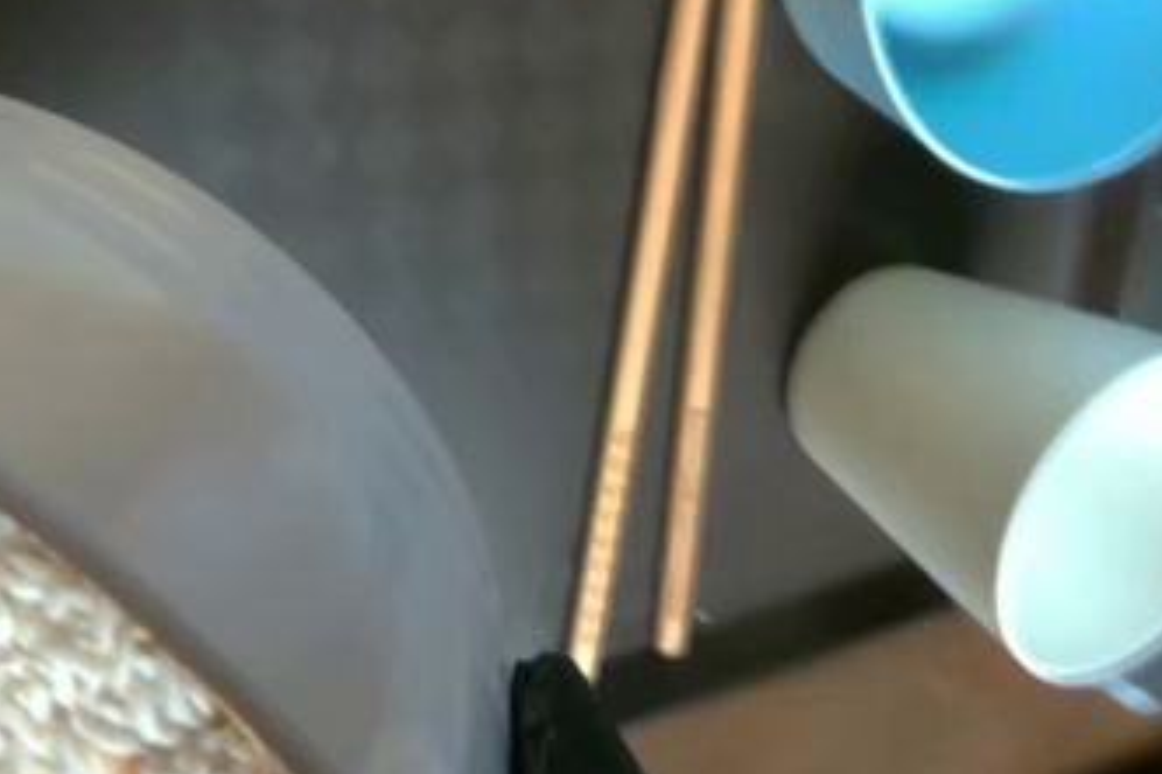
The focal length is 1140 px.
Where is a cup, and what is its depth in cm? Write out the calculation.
Location: (1048, 443)
Opposite edges: (916, 558), (1144, 330)
Size in pixels = √((1144 - 916)² + (558 - 330)²) = 322 px
Actual size ≈ 6.5 cm
Distance = focal length · actual size / size in pixels = 1140 · 6.5 / 322 = 23.0 cm
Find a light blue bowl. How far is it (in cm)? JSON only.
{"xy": [1048, 64], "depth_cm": 26.0}
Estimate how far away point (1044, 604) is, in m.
0.249
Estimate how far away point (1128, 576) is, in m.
0.257
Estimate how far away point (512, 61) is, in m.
0.234
